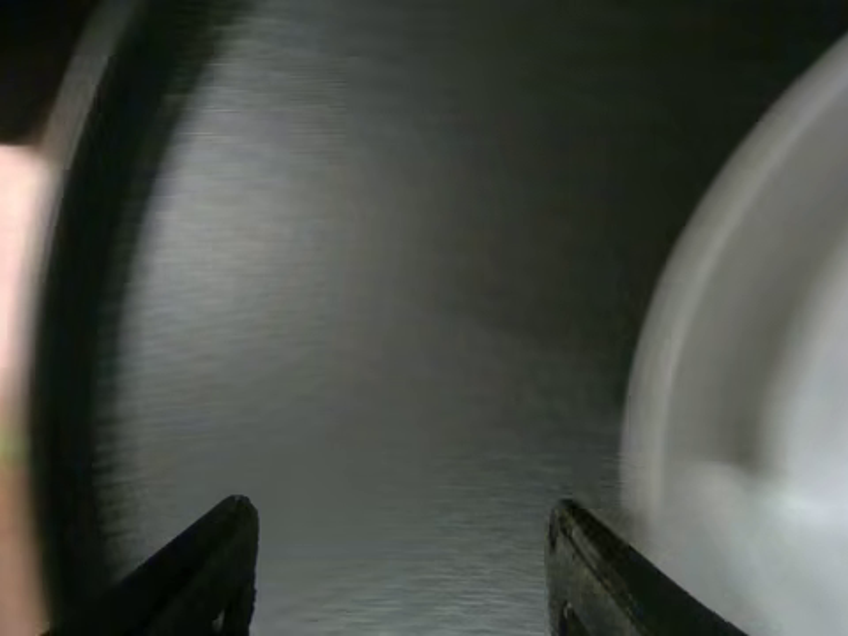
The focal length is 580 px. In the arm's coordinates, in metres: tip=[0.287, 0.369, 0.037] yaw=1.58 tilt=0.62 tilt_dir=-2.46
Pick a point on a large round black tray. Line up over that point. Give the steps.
Large round black tray: at (368, 265)
Spot straight below the gripper: (473, 473)
Error right in the image ≈ -0.027 m
Error up in the image ≈ 0.049 m
Image right, in the arm's axes = (cos(yaw), sin(yaw)) = (cos(1.58), sin(1.58)) = (-0.009, 1.000)
Image up, in the arm's axes = (-sin(yaw), cos(yaw)) = (-1.000, -0.009)
Move = error right × image right + error up × image up = -0.027 × (-0.009, 1.000) + 0.049 × (-1.000, -0.009) = (-0.049, -0.027) m
Goal = tip + move = (0.287, 0.369) + (-0.049, -0.027) = (0.238, 0.342) m
Length of the move = √((-0.049)² + (-0.027)²) = 0.056 m
Lined up before the move (within 0.02 m)? 0.056 ≥ 0.02, so no
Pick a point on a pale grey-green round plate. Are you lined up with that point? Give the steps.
Pale grey-green round plate: at (827, 354)
Spot straight below the gripper: (473, 473)
Error right in the image ≈ 0.069 m
Error up in the image ≈ 0.028 m
Image right, in the arm's axes = (cos(yaw), sin(yaw)) = (cos(1.58), sin(1.58)) = (-0.009, 1.000)
Image up, in the arm's axes = (-sin(yaw), cos(yaw)) = (-1.000, -0.009)
Move = error right × image right + error up × image up = 0.069 × (-0.009, 1.000) + 0.028 × (-1.000, -0.009) = (-0.029, 0.069) m
Goal = tip + move = (0.287, 0.369) + (-0.029, 0.069) = (0.258, 0.438) m
Length of the move = √((-0.029)² + 0.069²) = 0.075 m
Lined up (within 0.02 m)? 0.075 ≥ 0.02, so no
